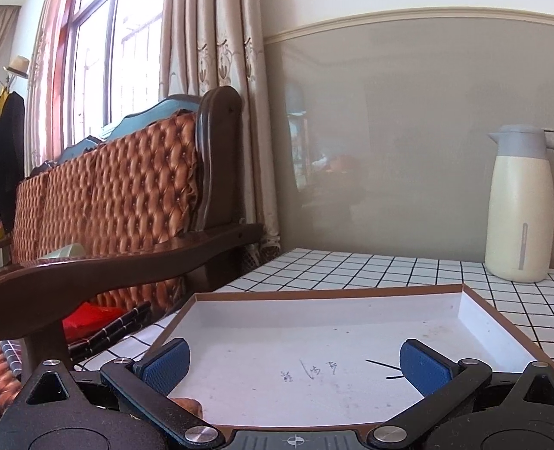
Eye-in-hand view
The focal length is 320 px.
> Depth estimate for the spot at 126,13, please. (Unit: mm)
1230 millimeters
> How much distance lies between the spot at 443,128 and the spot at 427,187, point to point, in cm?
13.4 centimeters
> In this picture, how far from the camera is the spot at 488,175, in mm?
548 millimeters
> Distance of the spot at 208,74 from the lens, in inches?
29.7 inches
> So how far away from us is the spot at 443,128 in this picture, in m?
0.584 meters
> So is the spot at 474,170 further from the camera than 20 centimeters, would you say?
yes
